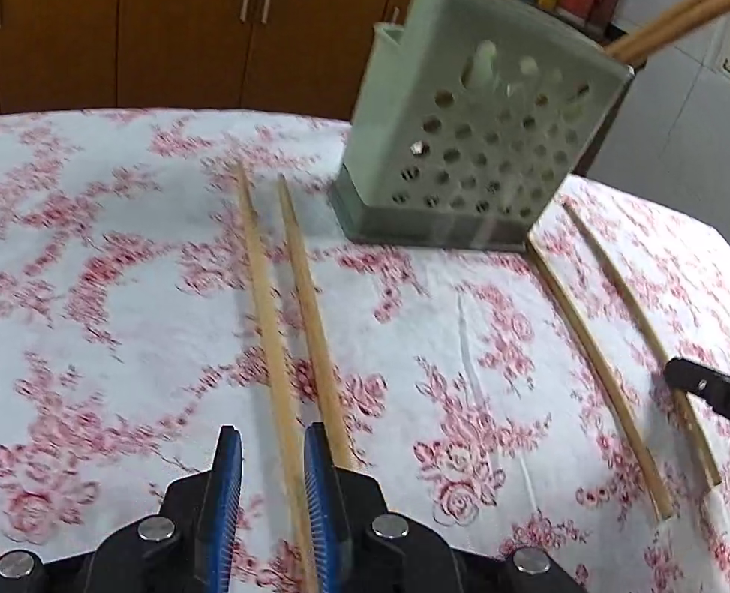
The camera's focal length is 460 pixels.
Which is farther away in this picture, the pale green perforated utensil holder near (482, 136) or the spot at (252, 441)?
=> The pale green perforated utensil holder near (482, 136), by depth.
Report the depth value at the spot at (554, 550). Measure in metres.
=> That's 0.154 m.
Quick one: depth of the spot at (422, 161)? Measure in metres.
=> Roughly 0.219 m.
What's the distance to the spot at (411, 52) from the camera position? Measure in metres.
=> Around 0.179 m.
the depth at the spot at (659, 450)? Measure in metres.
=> Looks like 0.214 m.
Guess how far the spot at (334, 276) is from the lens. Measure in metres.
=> About 0.222 m.
